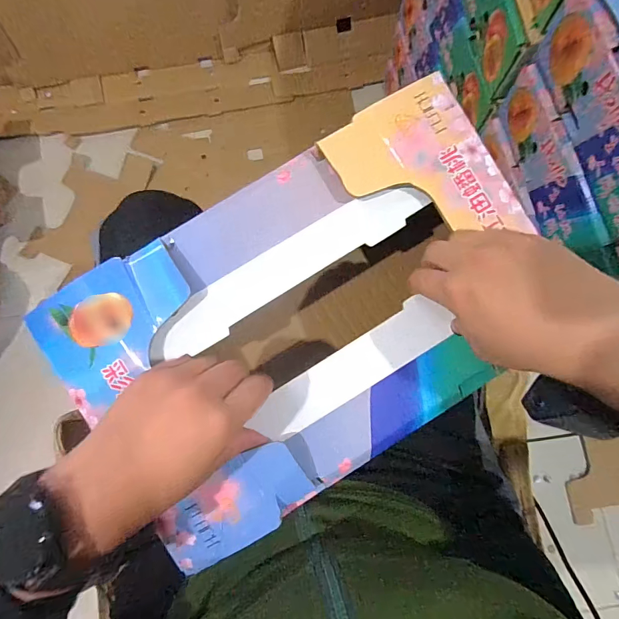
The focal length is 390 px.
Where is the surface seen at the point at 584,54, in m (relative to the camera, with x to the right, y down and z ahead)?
(0.297, -0.274, 0.453)

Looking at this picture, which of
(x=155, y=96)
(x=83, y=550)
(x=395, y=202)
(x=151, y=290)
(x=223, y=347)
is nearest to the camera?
(x=83, y=550)

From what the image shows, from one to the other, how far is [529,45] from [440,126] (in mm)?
321

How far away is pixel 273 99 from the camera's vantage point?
1.091 metres

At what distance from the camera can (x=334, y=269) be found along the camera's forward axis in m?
0.411

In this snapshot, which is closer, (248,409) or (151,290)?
(248,409)

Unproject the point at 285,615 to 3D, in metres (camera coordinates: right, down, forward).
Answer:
(-0.015, 0.183, 0.219)

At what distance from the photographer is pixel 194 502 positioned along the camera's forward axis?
29.6cm

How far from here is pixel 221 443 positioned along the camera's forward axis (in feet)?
0.761

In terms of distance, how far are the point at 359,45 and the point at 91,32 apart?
69.1 centimetres

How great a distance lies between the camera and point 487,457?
0.453m

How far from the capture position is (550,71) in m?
0.510

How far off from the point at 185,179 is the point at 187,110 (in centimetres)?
20.7

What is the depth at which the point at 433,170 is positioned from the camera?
1.094 feet

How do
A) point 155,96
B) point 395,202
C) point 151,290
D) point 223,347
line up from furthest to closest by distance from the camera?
point 155,96
point 223,347
point 395,202
point 151,290

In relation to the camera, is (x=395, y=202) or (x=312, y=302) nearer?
(x=395, y=202)

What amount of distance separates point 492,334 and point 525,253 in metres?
0.052

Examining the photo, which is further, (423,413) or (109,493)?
(423,413)

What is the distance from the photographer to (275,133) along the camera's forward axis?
1070mm

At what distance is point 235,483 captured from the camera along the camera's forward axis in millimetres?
295

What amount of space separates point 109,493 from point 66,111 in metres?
1.144

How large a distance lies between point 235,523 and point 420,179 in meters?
0.314

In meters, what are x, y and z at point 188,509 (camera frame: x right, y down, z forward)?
(-0.098, 0.162, 0.297)
